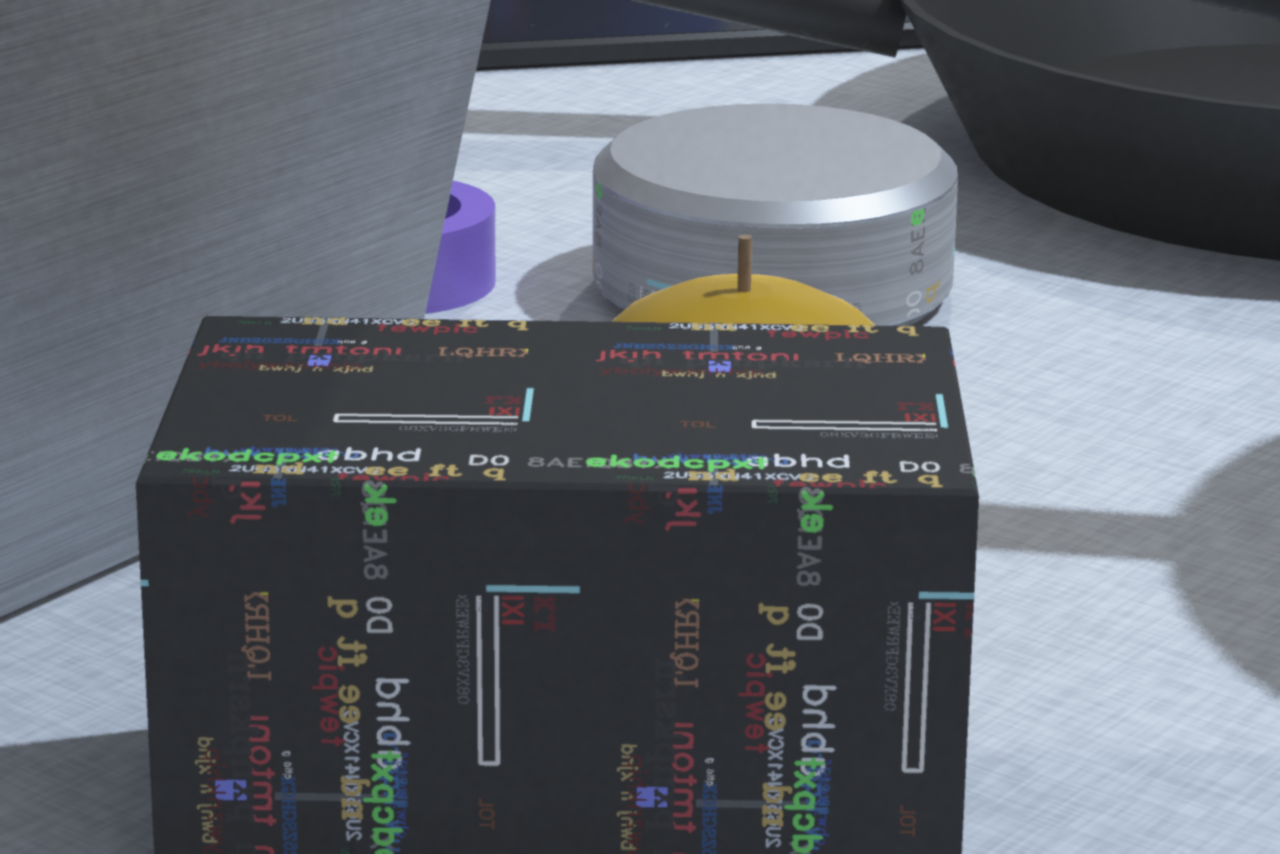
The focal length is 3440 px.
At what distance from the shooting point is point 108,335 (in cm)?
62.4

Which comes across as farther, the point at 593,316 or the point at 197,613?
the point at 593,316

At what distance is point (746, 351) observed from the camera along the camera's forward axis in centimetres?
56.0

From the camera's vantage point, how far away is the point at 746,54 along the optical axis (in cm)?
100.3

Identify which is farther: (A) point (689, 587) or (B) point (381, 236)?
(B) point (381, 236)

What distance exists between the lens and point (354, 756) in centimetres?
52.5

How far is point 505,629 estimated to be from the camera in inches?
20.33

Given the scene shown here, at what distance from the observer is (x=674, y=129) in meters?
0.816

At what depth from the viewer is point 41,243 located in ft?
1.956

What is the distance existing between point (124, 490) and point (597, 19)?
392 mm

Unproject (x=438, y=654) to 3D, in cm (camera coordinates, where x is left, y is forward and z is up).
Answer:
(3.0, 51.8, -3.4)

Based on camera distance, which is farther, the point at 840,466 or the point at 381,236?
the point at 381,236

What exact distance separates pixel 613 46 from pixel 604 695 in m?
0.496

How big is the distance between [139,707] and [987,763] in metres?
0.149

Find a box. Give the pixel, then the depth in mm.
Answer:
(558, 589), 514 mm

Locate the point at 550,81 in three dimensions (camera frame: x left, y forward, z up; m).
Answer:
(0.025, 0.979, 0.098)

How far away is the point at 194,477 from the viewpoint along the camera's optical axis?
20.04 inches

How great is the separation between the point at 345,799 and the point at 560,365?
79 millimetres
